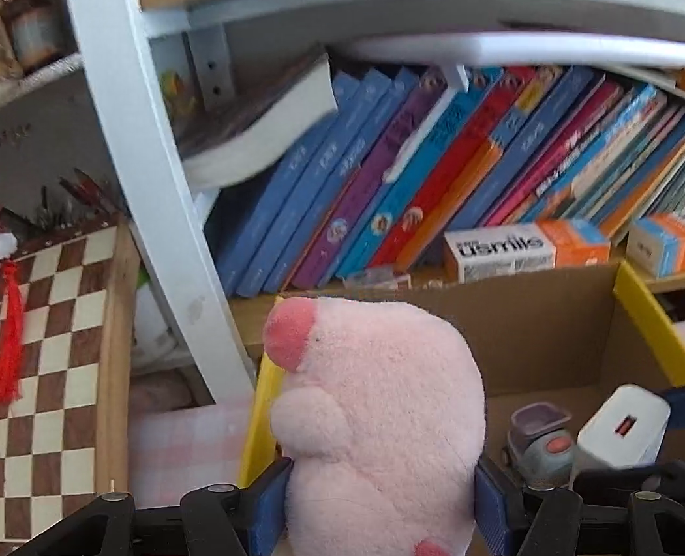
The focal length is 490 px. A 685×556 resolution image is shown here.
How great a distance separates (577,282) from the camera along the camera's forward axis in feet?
0.991

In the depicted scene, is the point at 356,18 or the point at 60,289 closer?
the point at 60,289

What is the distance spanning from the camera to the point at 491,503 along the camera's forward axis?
0.103 meters

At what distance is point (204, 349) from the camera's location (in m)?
0.380

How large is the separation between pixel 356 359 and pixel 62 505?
0.879 ft

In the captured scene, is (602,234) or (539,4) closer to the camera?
(602,234)

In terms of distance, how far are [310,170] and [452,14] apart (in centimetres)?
27.1

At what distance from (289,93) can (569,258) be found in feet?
0.879

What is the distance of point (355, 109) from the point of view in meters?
0.385

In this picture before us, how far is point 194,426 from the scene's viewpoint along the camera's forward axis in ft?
1.275

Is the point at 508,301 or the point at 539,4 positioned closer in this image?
the point at 508,301

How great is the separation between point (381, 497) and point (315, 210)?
0.333 m

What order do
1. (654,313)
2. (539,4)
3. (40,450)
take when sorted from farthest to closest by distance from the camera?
(539,4), (40,450), (654,313)

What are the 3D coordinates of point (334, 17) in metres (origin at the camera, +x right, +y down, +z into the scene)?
(-0.014, -0.301, 0.502)

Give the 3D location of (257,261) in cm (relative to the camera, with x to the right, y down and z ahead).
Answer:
(-7.9, -1.7, 44.6)

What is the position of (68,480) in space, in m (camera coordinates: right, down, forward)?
(-0.190, 0.129, 0.272)

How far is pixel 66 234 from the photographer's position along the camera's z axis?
15.50 inches

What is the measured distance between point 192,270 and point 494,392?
0.811ft

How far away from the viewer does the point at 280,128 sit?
0.341 m

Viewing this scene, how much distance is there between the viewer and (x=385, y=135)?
0.396 meters

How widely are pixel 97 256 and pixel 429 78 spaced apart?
307 mm

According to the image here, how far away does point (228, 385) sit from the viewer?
401mm

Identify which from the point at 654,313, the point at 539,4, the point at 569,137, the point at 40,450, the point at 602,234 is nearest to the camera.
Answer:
the point at 654,313
